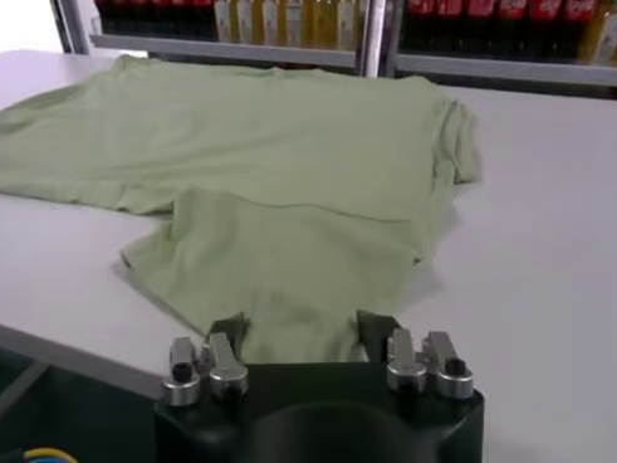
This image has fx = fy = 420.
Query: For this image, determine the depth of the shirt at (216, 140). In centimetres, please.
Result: 45.2 cm
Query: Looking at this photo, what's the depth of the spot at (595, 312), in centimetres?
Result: 26.4 cm
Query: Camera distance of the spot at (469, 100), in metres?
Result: 0.593 m
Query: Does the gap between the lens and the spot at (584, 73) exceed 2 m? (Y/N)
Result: N
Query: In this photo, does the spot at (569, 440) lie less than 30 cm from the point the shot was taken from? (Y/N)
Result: Y
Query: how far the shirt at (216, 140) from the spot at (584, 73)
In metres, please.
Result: 0.991 m
